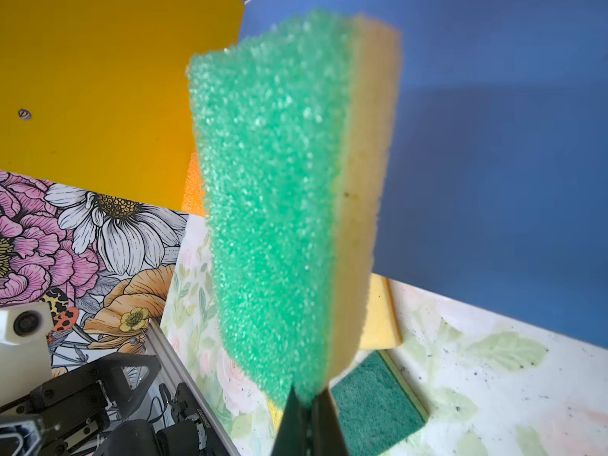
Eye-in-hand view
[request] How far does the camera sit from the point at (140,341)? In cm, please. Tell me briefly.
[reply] 65.2 cm from the camera.
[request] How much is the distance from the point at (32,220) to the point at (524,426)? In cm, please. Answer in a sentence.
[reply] I'd say 72.2 cm.
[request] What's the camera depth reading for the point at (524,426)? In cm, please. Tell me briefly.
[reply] Approximately 18.7 cm.
